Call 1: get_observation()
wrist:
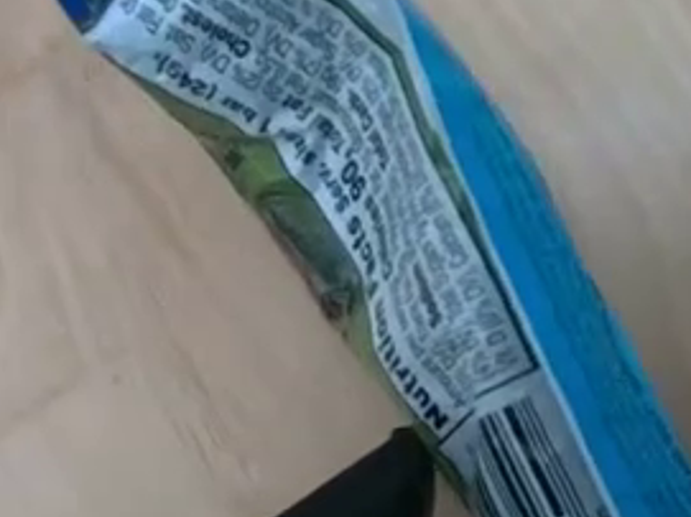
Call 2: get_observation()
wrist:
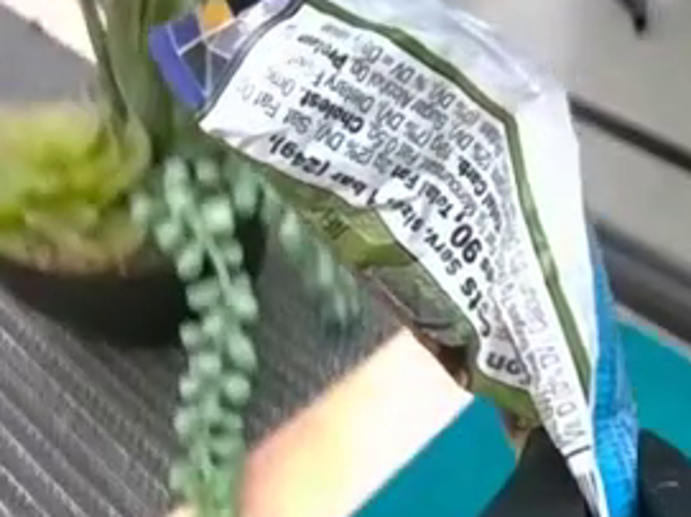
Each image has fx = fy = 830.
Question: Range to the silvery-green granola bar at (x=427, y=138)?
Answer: 3.9 inches

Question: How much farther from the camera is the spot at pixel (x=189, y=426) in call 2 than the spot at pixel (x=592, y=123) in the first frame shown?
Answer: 6.7 inches

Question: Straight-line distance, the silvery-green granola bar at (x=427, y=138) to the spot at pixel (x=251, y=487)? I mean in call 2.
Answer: 7.6 inches

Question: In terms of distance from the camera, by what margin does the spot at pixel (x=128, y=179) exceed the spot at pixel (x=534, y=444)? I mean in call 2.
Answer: 6.8 inches

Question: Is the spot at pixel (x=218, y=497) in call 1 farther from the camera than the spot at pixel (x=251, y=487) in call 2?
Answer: no

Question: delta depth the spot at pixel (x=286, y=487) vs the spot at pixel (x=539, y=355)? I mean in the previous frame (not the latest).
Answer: 1.4 inches

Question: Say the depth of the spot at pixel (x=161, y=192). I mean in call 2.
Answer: 10.6 inches

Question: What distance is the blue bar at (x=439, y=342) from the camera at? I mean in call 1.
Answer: 3.3 inches

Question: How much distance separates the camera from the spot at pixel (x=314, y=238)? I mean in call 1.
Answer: 3.7 inches

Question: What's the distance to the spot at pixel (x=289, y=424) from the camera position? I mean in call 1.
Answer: 4.5 inches

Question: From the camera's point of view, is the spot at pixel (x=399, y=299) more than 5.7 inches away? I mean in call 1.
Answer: no

